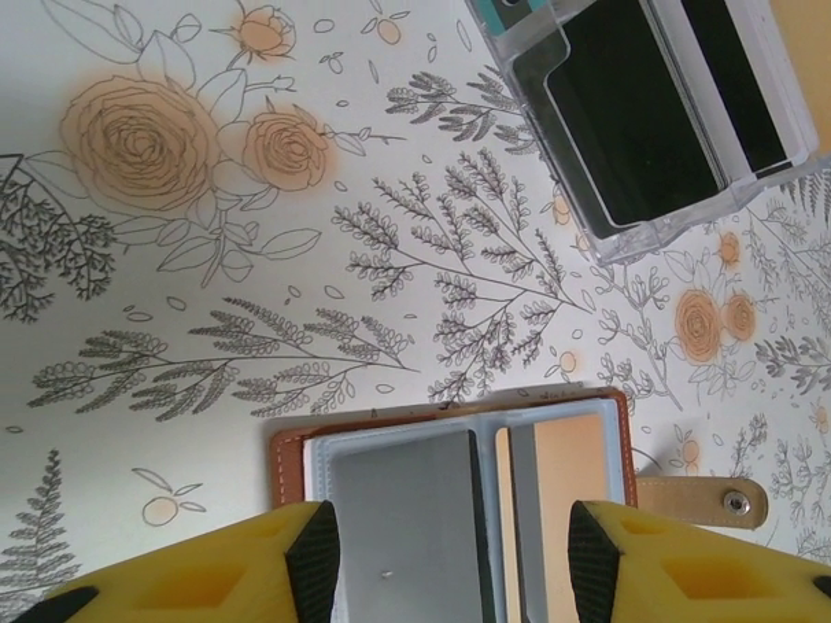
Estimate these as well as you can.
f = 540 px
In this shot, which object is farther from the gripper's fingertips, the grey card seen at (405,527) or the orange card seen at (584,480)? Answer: orange card
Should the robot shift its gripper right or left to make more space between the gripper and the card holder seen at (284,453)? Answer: right
